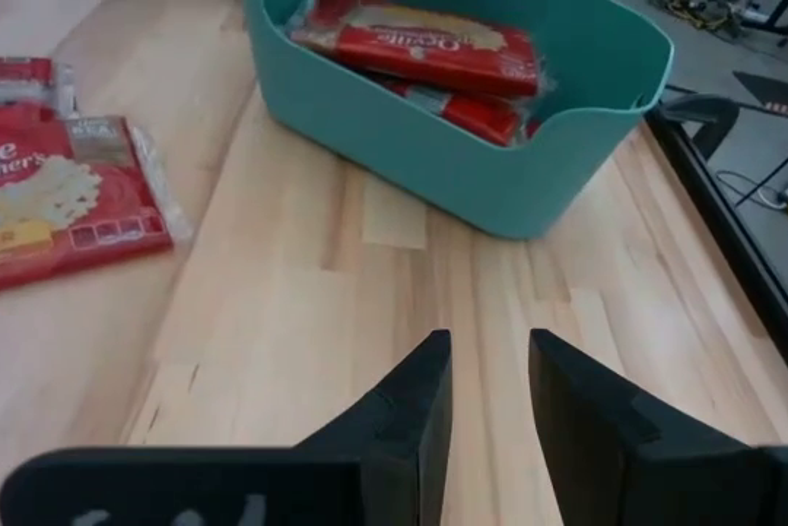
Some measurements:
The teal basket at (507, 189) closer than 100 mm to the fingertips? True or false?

false

